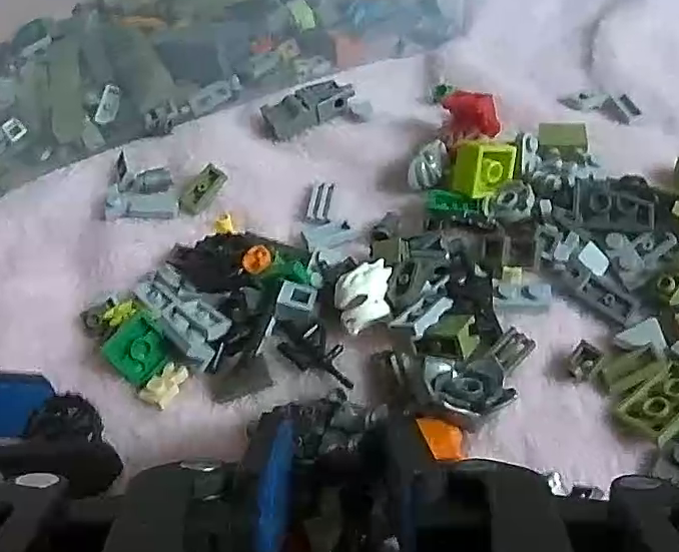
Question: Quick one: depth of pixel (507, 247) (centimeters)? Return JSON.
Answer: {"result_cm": 20.2}

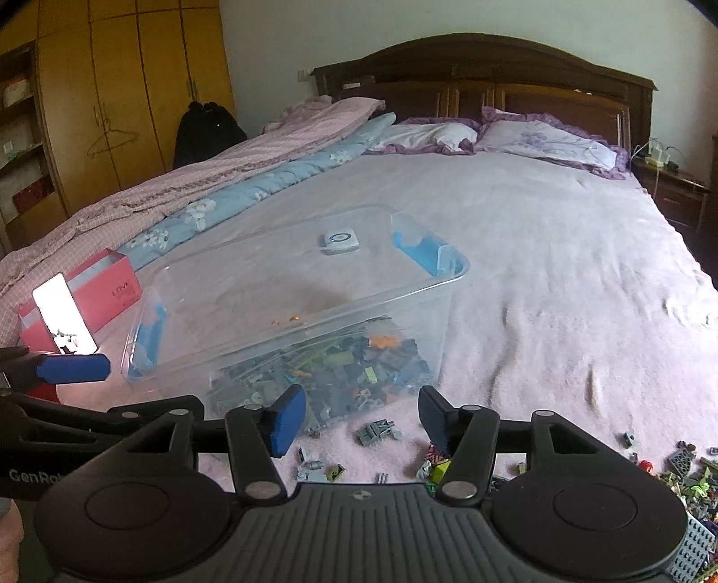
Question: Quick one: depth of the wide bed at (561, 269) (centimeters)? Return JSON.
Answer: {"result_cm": 49.7}

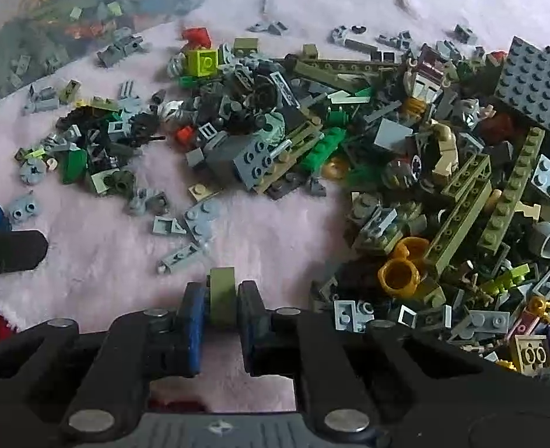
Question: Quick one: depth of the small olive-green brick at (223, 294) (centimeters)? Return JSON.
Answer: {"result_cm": 14.9}

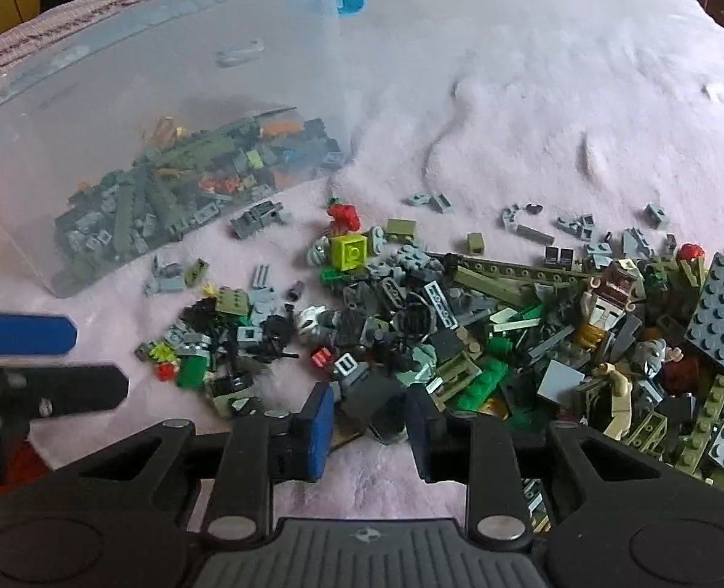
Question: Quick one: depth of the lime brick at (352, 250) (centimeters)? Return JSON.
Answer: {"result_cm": 24.6}

